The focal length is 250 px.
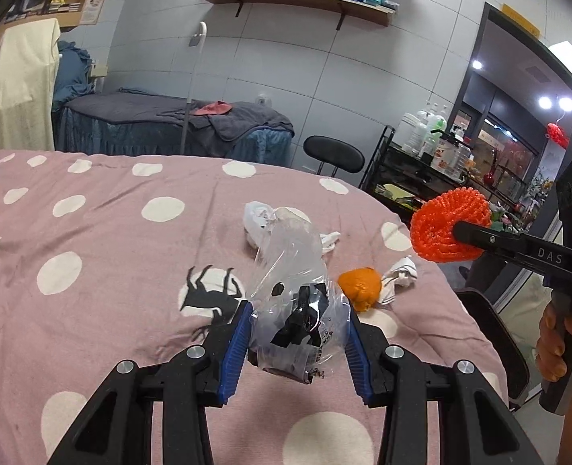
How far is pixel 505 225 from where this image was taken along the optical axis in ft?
5.50

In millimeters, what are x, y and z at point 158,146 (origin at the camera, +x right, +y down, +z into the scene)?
(-517, -351, 867)

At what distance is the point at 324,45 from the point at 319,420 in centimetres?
153.0

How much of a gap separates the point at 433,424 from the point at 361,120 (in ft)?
4.46

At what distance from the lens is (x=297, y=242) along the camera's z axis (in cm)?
12.5

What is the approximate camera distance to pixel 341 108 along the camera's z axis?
1.22 metres

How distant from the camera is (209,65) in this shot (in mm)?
1357

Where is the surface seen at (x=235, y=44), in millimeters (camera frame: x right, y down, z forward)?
(-342, -1219, 1240)

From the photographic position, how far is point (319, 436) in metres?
0.13

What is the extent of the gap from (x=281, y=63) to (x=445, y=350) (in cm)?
152.6

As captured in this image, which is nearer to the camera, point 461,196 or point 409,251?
point 461,196

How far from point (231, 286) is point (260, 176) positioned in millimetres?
290

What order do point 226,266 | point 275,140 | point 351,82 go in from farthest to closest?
point 351,82 → point 275,140 → point 226,266

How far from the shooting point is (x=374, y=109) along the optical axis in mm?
1158

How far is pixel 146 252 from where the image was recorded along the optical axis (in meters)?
0.26

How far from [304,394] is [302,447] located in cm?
4.5

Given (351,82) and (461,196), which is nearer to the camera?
(461,196)

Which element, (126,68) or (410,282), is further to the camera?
(126,68)

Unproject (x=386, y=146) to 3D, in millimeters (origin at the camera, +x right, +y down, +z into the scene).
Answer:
(350, -309, 788)

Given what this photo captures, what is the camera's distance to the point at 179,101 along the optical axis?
115.0cm

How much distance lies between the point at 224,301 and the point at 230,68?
5.300ft

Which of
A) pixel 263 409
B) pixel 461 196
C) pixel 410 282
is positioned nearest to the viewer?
pixel 263 409

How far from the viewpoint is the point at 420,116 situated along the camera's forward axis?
0.88 metres
